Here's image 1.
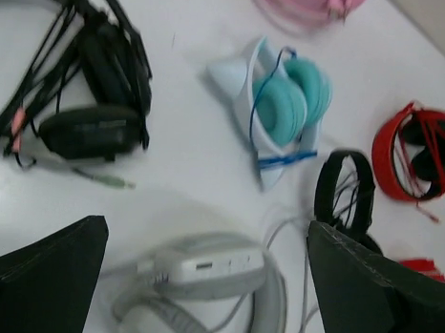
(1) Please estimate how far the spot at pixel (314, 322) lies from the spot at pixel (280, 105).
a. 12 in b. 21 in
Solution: a
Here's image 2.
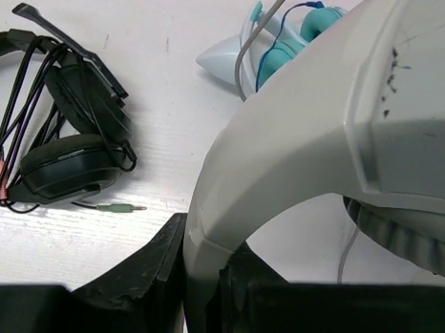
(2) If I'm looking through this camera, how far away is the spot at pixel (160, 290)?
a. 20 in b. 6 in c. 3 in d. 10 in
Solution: c
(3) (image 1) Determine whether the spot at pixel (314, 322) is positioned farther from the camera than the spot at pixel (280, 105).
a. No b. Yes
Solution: b
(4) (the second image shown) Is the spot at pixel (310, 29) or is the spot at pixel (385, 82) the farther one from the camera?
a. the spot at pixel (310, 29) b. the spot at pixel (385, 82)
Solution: a
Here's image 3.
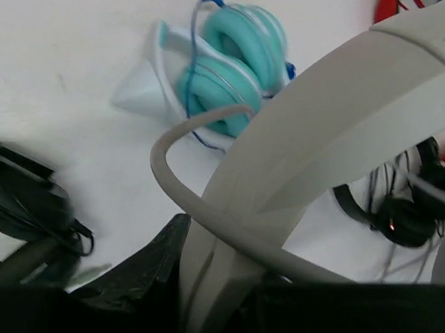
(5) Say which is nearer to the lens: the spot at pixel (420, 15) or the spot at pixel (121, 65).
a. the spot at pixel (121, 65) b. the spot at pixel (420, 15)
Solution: b
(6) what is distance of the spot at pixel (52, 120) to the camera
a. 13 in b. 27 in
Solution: a
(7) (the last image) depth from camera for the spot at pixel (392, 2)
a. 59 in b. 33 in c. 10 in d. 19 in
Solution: d
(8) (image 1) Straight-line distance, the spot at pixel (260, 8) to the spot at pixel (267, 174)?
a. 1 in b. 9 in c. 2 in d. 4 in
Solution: b
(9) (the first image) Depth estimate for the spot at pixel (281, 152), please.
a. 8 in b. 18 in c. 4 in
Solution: b
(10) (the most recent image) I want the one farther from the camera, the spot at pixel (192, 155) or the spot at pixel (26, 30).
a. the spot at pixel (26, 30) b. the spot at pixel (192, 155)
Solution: b
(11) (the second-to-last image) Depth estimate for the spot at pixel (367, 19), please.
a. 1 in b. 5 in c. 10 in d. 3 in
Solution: d
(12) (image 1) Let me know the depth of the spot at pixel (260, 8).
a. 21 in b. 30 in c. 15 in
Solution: a
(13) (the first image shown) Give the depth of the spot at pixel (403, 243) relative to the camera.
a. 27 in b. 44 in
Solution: a
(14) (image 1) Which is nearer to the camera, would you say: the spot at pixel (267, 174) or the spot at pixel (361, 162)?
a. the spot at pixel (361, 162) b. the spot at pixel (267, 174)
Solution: b
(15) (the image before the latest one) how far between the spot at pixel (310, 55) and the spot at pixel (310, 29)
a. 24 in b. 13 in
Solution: b
